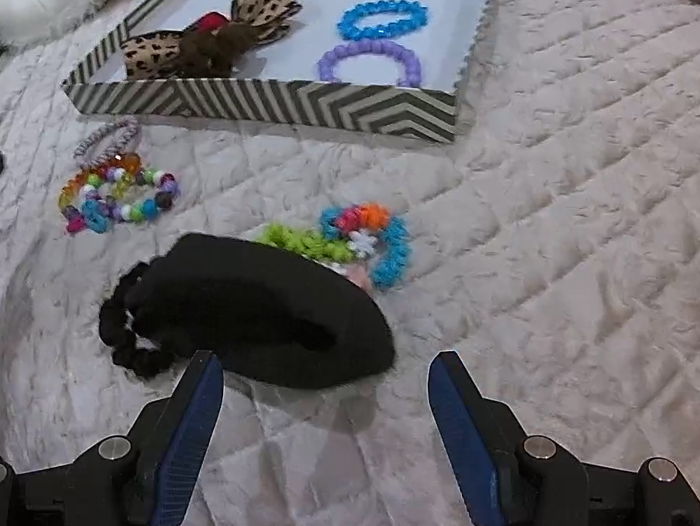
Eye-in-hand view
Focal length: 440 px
gripper opening for the black pouch: 4.9 centimetres
approx. length of the black pouch: 10.4 centimetres
the striped tray depth value: 23.4 centimetres
estimated 3D distance, the leopard bow near (206,51) to the striped tray near (273,86): 8.1 centimetres
the leopard bow distance from viewpoint: 27.6 centimetres
lens-to-black pouch distance: 14.5 centimetres
